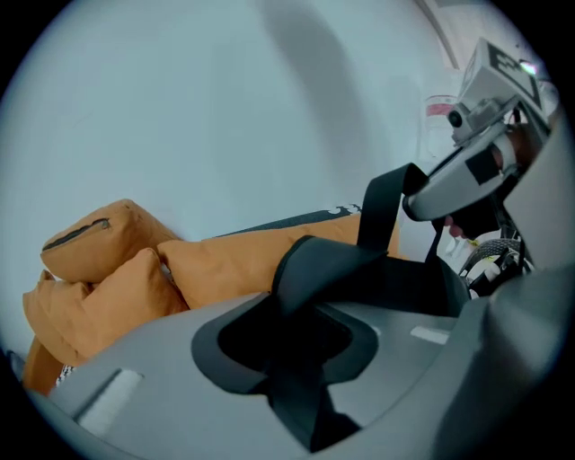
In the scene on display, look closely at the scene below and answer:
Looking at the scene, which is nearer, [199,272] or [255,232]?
[199,272]

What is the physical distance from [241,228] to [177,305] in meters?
0.23

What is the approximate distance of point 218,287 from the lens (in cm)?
16.4

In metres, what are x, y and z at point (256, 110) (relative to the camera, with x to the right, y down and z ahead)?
(-0.067, -0.257, 0.234)

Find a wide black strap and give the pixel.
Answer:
(359,269)

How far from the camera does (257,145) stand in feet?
0.89

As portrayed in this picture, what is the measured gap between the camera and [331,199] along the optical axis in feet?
1.37

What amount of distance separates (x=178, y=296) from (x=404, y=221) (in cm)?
93.4

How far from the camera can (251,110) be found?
23.1 cm

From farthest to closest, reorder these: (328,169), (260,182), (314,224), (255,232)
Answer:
(328,169)
(260,182)
(314,224)
(255,232)

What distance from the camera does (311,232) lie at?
0.24 m

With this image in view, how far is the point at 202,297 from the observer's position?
16.0 centimetres

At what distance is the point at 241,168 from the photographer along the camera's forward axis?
11.12 inches

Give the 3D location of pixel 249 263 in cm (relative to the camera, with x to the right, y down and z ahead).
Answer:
(-5.3, 5.0, 18.3)

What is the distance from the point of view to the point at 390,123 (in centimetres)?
37.0

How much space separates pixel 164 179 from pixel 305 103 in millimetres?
367

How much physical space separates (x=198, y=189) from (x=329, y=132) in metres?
0.36
